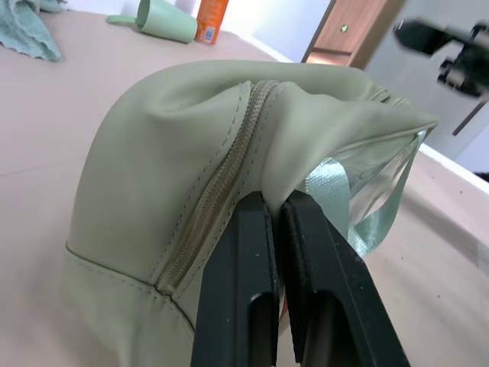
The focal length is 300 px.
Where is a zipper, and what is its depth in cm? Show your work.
Pixel: (215, 195)
Edges: (165, 294), (270, 80)
Size in pixels = √((270 − 165)² + (294 − 80)²) = 238 px
Real size ≈ 8.5 cm
Depth = focal length × real size / size in pixels = 300 × 8.5 / 238 = 10.7 cm
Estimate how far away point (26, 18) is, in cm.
37.0
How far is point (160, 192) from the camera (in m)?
0.106
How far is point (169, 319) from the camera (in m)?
0.109
